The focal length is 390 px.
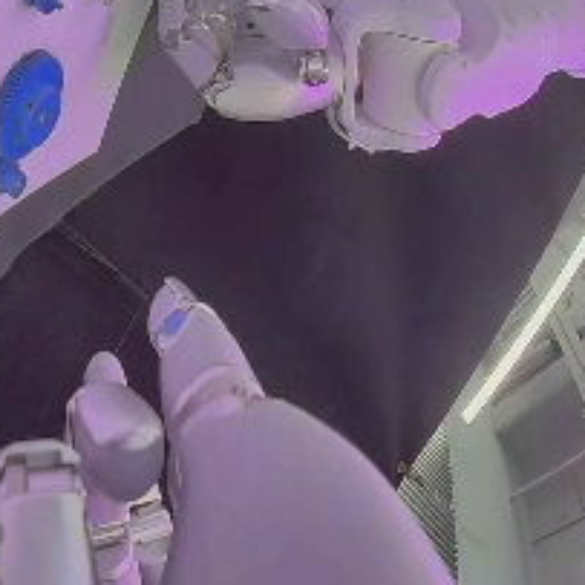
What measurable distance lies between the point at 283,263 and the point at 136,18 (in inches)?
27.16

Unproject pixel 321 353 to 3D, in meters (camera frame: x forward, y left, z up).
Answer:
(1.059, -0.078, -0.129)

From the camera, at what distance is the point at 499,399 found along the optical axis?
2.840 meters

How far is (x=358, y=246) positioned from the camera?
3.164 feet

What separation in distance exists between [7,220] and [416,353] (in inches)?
39.28

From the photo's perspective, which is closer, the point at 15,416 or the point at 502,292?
the point at 15,416

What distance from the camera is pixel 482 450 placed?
7.774 feet

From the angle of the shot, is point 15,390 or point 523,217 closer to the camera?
point 15,390

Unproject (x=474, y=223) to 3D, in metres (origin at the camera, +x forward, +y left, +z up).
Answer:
(0.946, -0.450, 0.153)

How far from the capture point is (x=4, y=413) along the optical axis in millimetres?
595

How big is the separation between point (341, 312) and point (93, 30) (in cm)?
83.4

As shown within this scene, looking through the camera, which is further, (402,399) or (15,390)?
(402,399)

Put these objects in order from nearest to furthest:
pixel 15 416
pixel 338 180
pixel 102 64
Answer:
pixel 102 64
pixel 15 416
pixel 338 180

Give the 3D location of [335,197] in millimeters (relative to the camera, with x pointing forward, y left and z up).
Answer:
(925, -102, 179)

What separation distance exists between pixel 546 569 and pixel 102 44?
286.8 cm

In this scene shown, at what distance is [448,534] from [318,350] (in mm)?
1119

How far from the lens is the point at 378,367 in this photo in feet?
3.526

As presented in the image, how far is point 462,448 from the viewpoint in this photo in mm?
2151

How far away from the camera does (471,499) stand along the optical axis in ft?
6.256

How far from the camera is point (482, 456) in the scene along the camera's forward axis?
232.2 centimetres

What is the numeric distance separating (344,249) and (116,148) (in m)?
0.621

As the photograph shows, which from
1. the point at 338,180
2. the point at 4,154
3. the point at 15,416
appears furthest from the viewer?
the point at 338,180

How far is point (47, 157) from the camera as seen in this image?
0.289 meters
